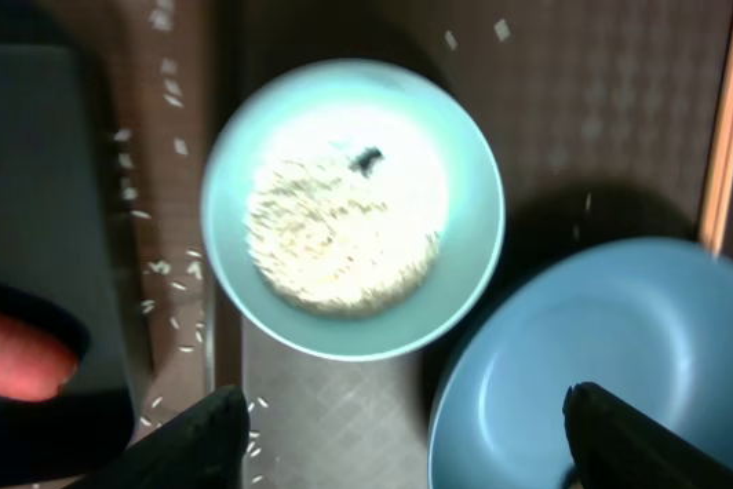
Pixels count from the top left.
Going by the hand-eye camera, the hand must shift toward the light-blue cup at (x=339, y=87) up.
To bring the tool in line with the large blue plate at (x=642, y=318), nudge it right.
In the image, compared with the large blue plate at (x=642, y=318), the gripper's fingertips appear lower.
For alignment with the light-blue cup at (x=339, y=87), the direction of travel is left.
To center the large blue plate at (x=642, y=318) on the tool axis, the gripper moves 0.139 m to the right and 0.081 m down.
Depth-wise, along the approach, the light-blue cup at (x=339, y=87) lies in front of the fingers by 0.119 m.
